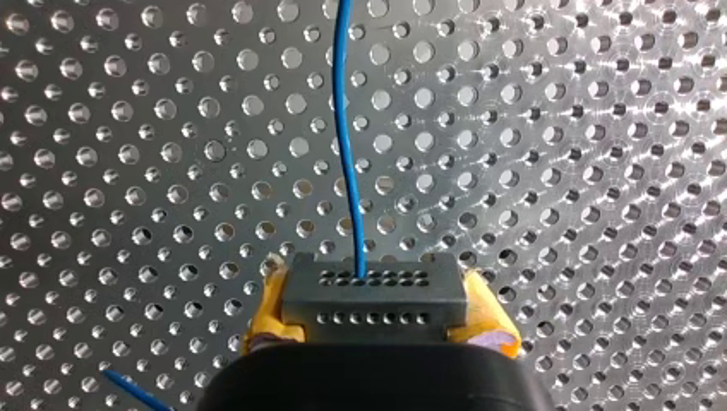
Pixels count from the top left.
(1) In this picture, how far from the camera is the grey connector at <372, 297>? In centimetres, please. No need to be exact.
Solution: The depth is 11 cm.
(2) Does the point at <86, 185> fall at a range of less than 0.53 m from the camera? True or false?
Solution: true
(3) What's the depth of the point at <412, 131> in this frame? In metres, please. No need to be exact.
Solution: I'd estimate 0.24 m.
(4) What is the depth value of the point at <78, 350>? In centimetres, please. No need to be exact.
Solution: Estimated at 27 cm.
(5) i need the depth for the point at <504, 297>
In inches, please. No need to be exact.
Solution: Estimated at 11 in.
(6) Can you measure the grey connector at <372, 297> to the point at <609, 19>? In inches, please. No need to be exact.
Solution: Best guess: 8 in.
